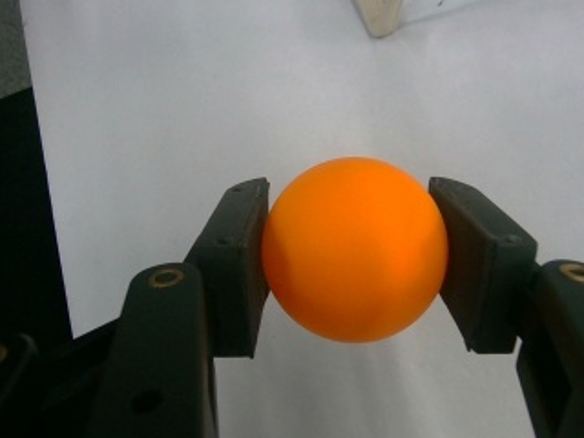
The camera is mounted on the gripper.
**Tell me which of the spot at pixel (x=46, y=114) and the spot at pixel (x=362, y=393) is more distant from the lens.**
The spot at pixel (x=46, y=114) is further.

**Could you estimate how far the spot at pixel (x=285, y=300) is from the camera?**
About 9.2 cm.

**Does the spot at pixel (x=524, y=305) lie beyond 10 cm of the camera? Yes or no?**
No.

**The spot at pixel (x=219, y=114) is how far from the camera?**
About 18.3 cm from the camera.

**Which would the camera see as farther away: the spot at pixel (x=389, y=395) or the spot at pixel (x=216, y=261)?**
It would be the spot at pixel (x=389, y=395).

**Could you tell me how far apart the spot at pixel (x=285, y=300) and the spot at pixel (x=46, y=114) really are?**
Roughly 16.9 cm.

